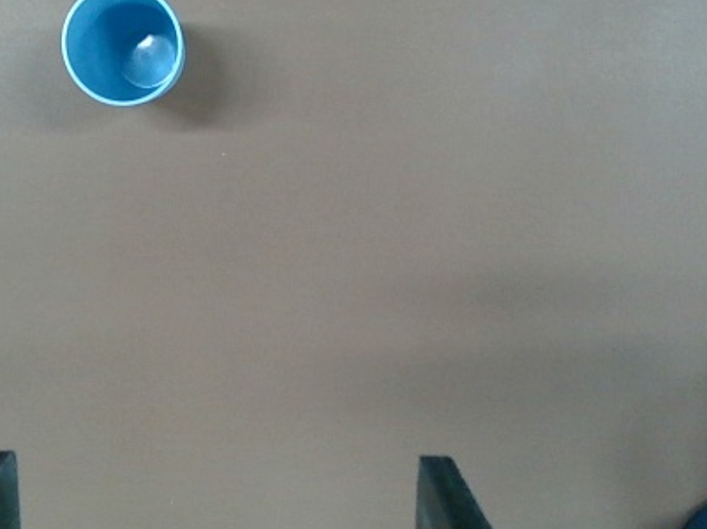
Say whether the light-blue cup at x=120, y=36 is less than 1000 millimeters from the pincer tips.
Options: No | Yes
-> Yes
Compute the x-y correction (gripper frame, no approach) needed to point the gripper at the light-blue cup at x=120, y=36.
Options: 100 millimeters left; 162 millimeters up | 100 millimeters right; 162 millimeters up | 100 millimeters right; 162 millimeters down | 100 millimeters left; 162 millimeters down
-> 100 millimeters left; 162 millimeters up
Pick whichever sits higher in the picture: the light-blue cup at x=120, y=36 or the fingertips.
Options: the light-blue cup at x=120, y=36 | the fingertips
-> the light-blue cup at x=120, y=36
